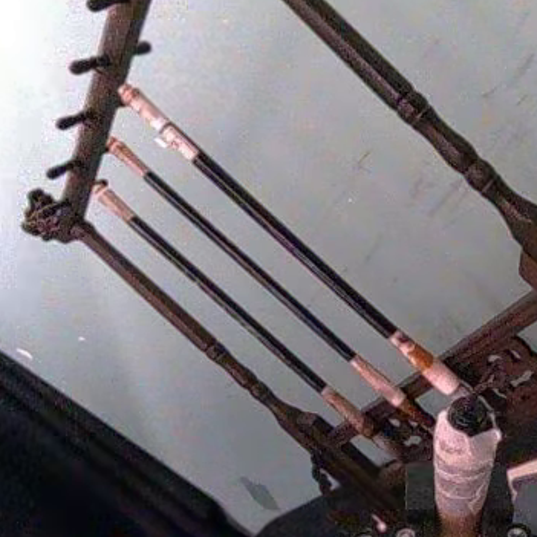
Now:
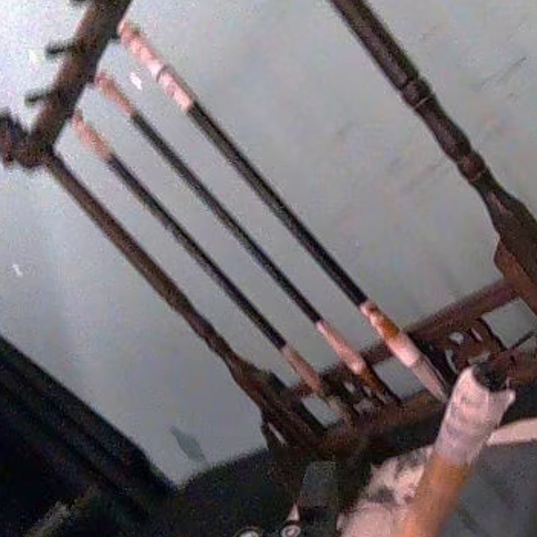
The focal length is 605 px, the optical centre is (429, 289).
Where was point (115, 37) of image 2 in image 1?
[121, 101]
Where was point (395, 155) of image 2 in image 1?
[415, 178]
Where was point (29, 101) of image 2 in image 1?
[53, 176]
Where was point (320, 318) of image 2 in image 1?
[354, 356]
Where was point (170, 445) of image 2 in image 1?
[243, 496]
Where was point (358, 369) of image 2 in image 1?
[399, 403]
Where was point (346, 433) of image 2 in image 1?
[399, 470]
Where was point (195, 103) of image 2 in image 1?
[200, 153]
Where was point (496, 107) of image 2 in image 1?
[509, 114]
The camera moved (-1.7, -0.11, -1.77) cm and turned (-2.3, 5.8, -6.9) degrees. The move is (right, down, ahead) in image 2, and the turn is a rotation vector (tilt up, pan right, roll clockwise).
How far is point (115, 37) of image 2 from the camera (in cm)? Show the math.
Same point in image 1: (121, 101)
Lens distortion: small
Corrected for the turn = (121, 101) rotated by (2.3, -5.8, 6.9) degrees = (63, 20)
Disparity in x = 63 − 115 = -52 px
Pixels from centre = 63 − 429 = -366 px
Depth = (focal length × move right − pixels from centre × move ahead) / disparity = (605 × (-1.7) − (-366) × (-1.77)) / (-52) = (-1028.5 − 647.82) / (-52) = -1676.32 / (-52) = 32.2 cm
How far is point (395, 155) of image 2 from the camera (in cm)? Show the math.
Same point in image 1: (415, 178)
Lens distortion: small
Corrected for the turn = (415, 178) rotated by (2.3, -5.8, 6.9) degrees = (368, 147)
Disparity in x = 368 − 395 = -27 px
Pixels from centre = 368 − 429 = -61 px
Depth = (focal length × move right − pixels from centre × move ahead) / disparity = (605 × (-1.7) − (-61) × (-1.77)) / (-27) = (-1028.5 − 107.97) / (-27) = -1136.47 / (-27) = 42.1 cm
